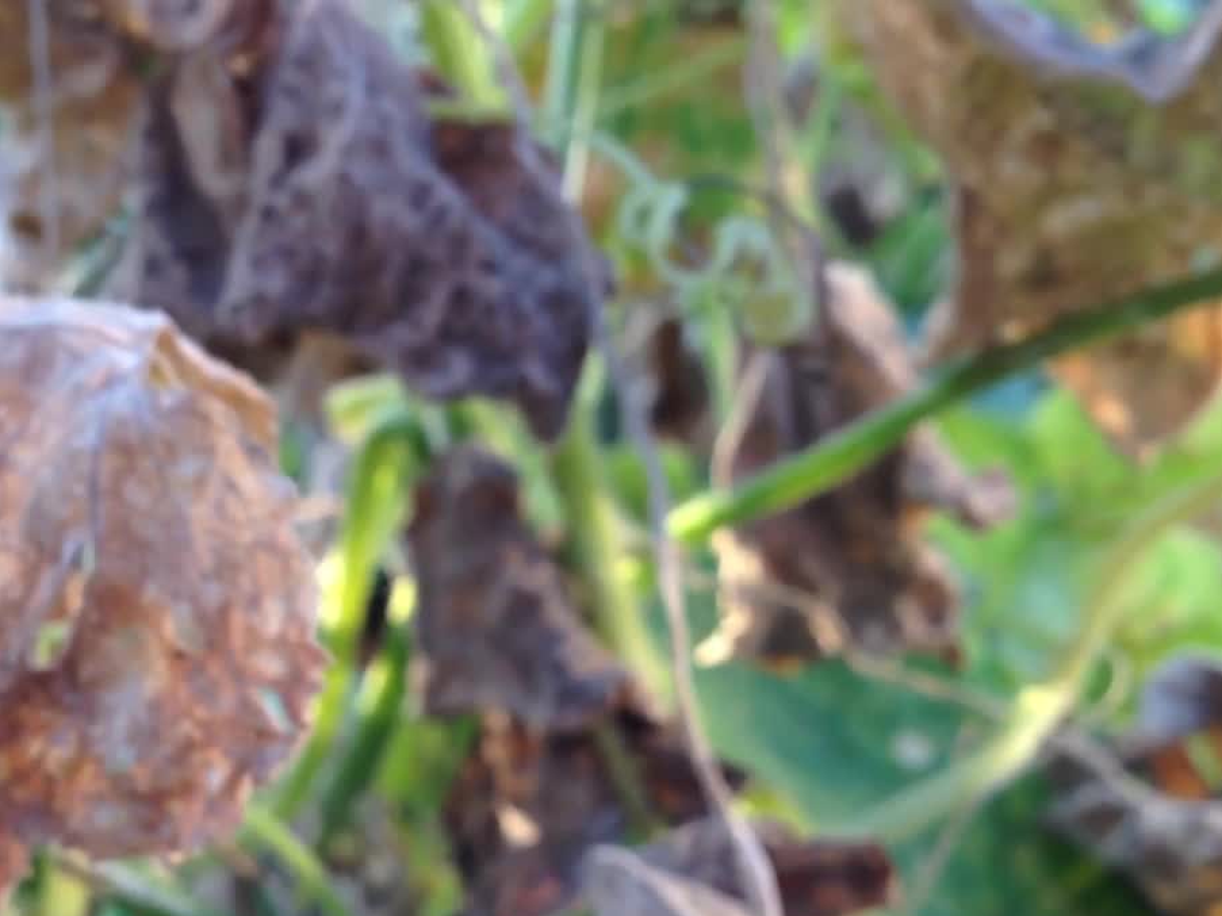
The estimated depth of the dark brown decayed leaf near (855,522) from the camera is 615 mm.
The breadth of the dark brown decayed leaf near (855,522) is about 61 mm.
